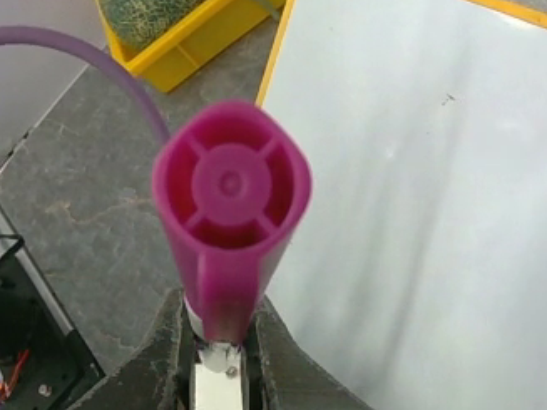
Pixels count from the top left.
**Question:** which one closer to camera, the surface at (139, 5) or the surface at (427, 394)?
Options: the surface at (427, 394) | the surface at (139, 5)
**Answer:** the surface at (427, 394)

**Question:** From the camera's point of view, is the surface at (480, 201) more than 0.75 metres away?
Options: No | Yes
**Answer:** No

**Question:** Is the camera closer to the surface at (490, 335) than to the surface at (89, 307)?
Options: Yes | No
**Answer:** Yes

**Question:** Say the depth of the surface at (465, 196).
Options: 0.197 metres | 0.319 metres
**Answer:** 0.319 metres

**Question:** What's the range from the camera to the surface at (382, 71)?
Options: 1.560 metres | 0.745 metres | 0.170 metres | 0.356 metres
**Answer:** 0.356 metres

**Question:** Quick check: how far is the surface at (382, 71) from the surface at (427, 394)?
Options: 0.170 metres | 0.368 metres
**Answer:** 0.170 metres

